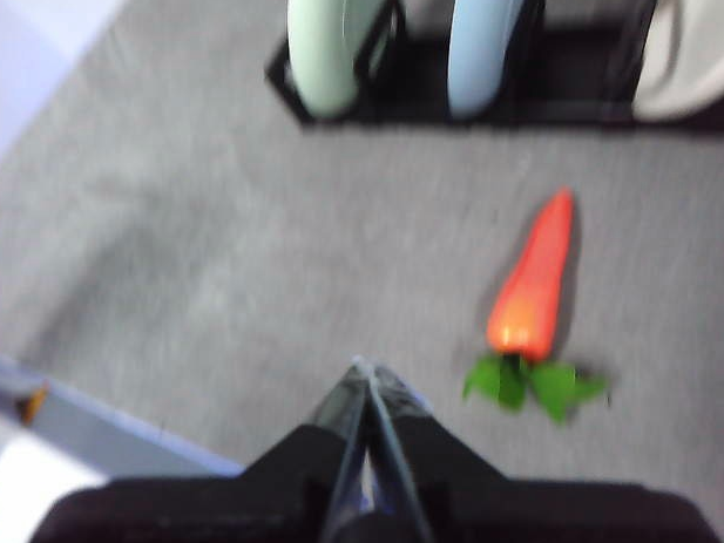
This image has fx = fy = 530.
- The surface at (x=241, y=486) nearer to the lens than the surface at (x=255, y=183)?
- Yes
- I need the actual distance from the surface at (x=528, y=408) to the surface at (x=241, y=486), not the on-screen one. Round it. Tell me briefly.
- It comes to 12 inches.
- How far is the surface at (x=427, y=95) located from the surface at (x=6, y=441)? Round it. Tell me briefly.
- Around 21 inches.
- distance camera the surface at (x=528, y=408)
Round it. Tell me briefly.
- I'd say 13 inches.
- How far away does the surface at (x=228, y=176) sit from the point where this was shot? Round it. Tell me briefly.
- About 23 inches.
